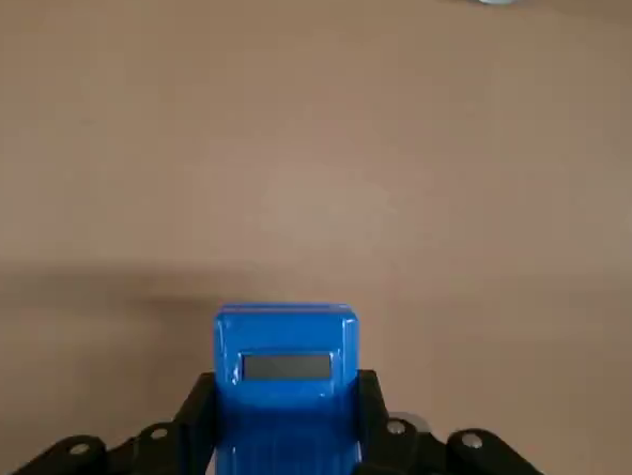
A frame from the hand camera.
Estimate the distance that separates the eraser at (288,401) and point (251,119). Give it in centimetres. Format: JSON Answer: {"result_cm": 22.5}
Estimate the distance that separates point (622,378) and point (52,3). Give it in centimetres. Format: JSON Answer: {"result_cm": 53.6}
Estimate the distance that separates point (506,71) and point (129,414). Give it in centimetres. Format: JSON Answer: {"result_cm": 39.5}
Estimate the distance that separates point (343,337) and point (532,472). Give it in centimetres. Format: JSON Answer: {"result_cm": 6.5}
